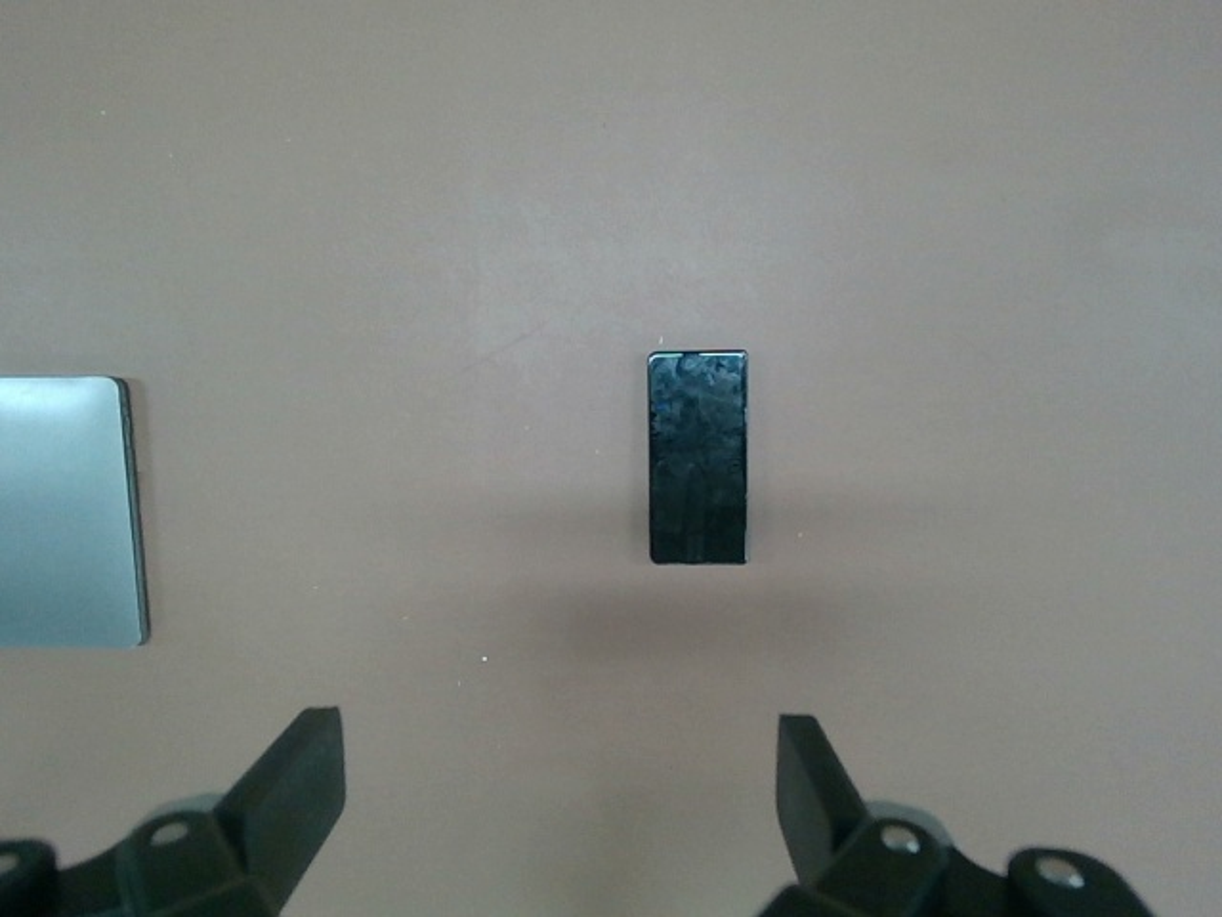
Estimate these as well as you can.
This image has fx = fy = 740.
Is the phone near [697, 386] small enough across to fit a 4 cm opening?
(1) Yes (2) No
2
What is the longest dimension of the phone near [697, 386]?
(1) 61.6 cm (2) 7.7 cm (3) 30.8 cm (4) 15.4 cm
4
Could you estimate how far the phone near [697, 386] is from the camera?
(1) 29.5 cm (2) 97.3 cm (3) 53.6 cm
3
